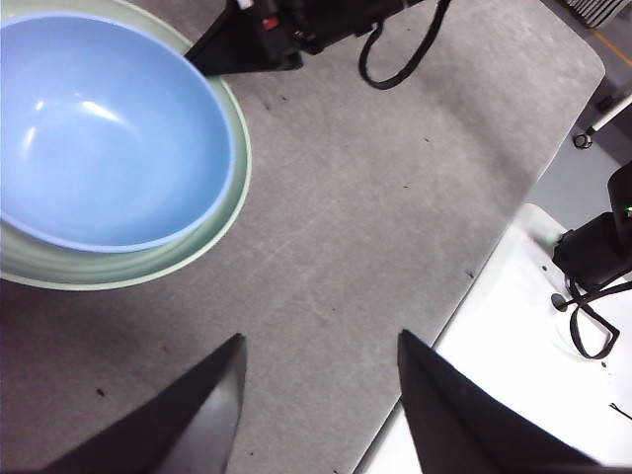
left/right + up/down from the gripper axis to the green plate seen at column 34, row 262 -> left by 6.1 inches, then down by 1.0 inches
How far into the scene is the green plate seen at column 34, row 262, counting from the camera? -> 9.4 inches
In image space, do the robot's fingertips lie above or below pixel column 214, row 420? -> above
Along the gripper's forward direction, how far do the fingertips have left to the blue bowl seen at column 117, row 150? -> 7.7 inches
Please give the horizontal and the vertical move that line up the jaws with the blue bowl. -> left by 5.4 inches, then up by 0.8 inches
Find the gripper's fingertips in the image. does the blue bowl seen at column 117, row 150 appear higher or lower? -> higher
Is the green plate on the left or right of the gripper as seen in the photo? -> left
